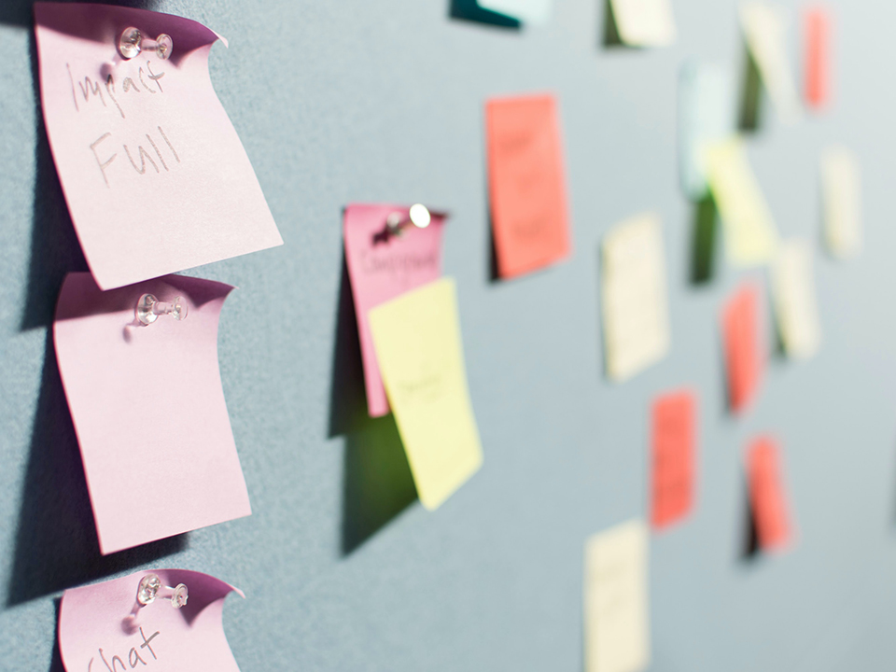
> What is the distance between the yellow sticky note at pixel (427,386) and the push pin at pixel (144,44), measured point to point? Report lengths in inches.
6.1
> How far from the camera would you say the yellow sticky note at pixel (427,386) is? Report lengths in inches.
14.7
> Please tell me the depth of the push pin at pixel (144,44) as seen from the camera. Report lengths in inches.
11.4
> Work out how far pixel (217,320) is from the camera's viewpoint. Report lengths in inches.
12.3
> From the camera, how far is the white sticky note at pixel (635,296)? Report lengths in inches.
19.4
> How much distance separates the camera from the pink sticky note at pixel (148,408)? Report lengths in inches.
11.7
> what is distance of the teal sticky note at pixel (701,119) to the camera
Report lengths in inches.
20.6
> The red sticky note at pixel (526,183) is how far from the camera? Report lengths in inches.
16.3
